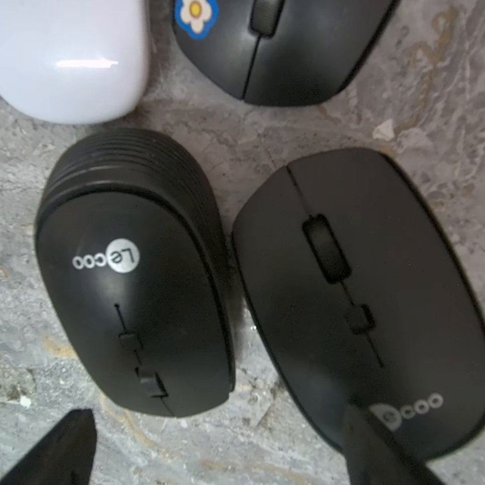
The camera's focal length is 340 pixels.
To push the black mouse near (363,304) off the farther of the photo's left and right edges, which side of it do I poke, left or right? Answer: right
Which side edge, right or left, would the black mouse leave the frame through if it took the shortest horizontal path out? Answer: right
